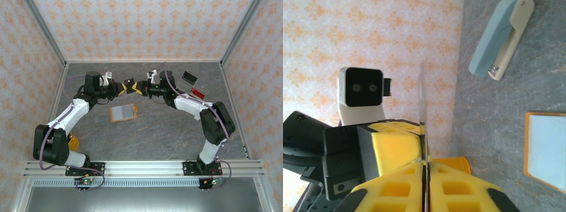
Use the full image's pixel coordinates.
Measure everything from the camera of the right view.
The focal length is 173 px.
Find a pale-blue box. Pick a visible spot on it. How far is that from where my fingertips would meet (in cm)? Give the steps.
Where the fingertips would meet: pixel (427, 169), depth ≈ 9.3 cm
Pale-blue box: pixel (499, 37), depth ≈ 30.5 cm
Ahead = object depth - fingertip depth = 30.5 - 9.3 = 21.2 cm
Right of the fingertips ≈ 13.1 cm
Down from the fingertips ≈ -15.5 cm
Total distance = √(ahead² + right² + down²) = √(21.2² + 13.1² + (-15.5)²) = 29.3 cm
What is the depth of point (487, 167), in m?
0.41
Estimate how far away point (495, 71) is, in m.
0.36
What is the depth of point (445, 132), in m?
0.70
